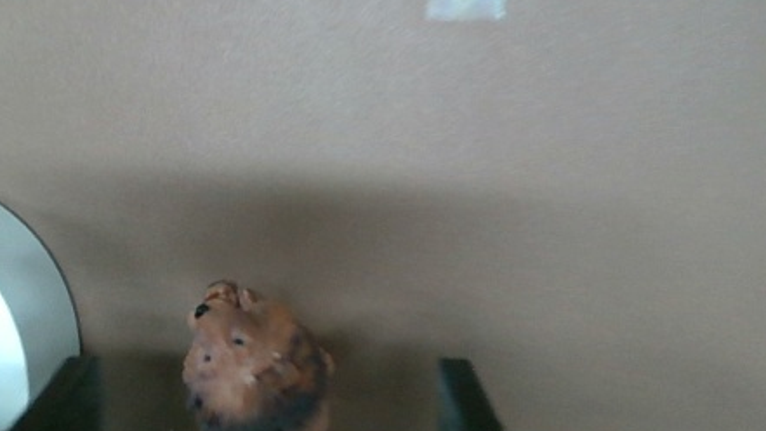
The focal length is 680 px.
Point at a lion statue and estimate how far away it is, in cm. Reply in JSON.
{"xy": [257, 398], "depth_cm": 14.6}
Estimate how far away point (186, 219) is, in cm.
21.8
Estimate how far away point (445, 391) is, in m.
0.140
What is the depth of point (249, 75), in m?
0.216
